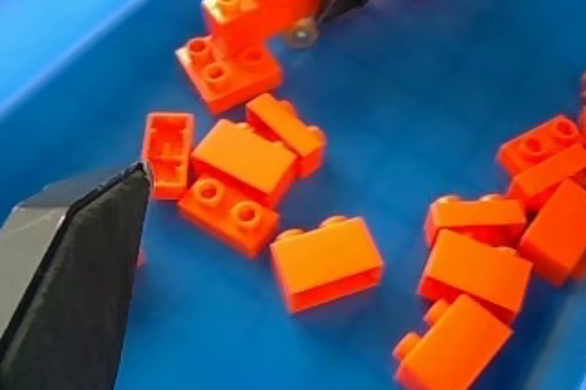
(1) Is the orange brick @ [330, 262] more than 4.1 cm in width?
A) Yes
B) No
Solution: B
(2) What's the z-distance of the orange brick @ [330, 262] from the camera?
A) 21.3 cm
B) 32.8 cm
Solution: A
